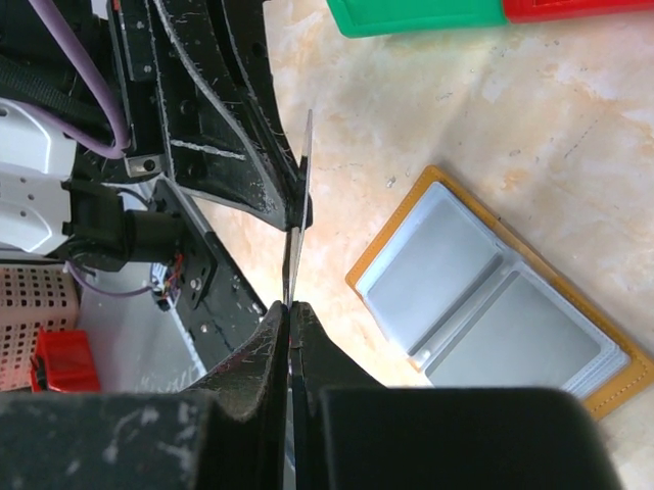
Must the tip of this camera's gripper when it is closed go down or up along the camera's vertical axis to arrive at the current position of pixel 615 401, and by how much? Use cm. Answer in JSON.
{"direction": "down", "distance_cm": 4.9}

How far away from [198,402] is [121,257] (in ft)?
1.604

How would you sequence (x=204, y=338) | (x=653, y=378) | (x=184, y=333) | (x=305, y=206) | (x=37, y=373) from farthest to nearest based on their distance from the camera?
(x=37, y=373)
(x=184, y=333)
(x=204, y=338)
(x=653, y=378)
(x=305, y=206)

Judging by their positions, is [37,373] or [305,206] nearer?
[305,206]

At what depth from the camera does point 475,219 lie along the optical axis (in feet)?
0.826

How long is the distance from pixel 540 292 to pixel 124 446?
226 millimetres

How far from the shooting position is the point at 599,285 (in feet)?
0.703

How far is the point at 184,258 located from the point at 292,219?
0.379 m

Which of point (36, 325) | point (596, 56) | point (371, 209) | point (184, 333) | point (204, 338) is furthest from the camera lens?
point (36, 325)

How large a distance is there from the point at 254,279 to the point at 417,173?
20.1 centimetres

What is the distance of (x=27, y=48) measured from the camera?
0.713ft

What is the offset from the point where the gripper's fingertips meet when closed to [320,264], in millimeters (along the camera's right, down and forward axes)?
(6, -5, 211)

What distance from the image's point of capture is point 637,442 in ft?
0.658

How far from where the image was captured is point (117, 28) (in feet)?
0.618

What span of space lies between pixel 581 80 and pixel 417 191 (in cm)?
10.4

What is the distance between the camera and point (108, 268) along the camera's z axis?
18.88 inches

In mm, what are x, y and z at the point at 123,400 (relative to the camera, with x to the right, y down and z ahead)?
(-15, 12, 32)

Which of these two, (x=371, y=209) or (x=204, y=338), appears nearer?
(x=371, y=209)

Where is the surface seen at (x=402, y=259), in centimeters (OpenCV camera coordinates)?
(4.8, 1.0, 28.7)

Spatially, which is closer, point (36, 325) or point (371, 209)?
point (371, 209)

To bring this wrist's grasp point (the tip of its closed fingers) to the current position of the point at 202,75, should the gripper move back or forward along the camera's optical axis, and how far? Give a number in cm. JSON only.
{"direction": "forward", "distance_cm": 2.6}

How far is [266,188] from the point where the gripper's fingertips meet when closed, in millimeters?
53

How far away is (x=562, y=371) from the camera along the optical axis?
0.213 metres

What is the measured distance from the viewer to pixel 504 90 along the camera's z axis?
25.3 cm

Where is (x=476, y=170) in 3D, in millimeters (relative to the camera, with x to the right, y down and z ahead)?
(87, -43, 262)

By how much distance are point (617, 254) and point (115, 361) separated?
2.286 ft

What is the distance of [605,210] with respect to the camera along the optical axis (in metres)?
0.214
